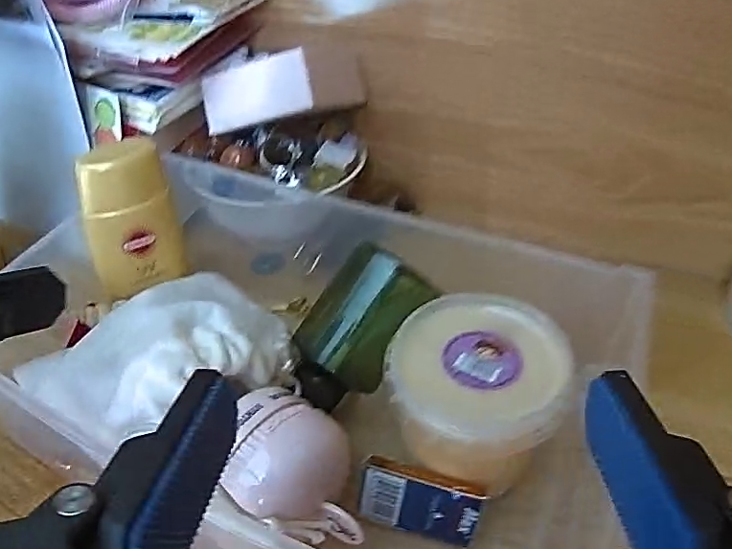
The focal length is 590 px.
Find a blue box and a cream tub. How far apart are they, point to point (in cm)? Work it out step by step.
Blue box: at (422, 502), depth ≈ 20.3 cm
Cream tub: at (478, 373), depth ≈ 20.3 cm
Difference across the image ≈ 5.4 cm
Depth difference = 20.3 − 20.3 = 0.0 cm
Distance = √(difference across the image² + depth difference²) = √(5.4² + 0.0²) = 5.4 cm
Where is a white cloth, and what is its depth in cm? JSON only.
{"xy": [168, 352], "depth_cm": 17.9}
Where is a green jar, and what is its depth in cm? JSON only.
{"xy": [364, 310], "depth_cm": 22.9}
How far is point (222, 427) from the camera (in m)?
0.100
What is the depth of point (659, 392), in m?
0.282
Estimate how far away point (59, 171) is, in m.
0.316
